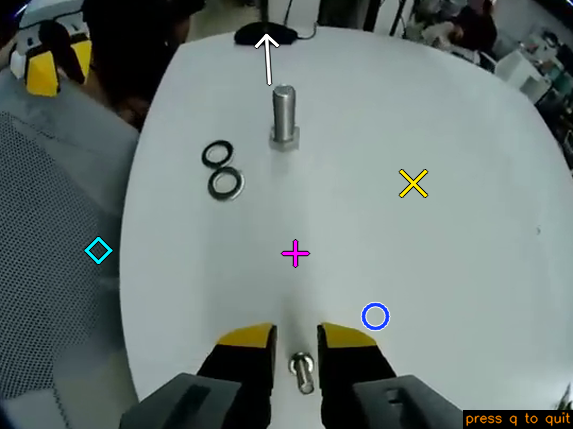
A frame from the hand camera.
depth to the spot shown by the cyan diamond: 18.1 cm
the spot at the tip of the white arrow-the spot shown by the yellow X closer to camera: The spot shown by the yellow X
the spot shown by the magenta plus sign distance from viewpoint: 19.0 cm
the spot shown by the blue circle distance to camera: 17.0 cm
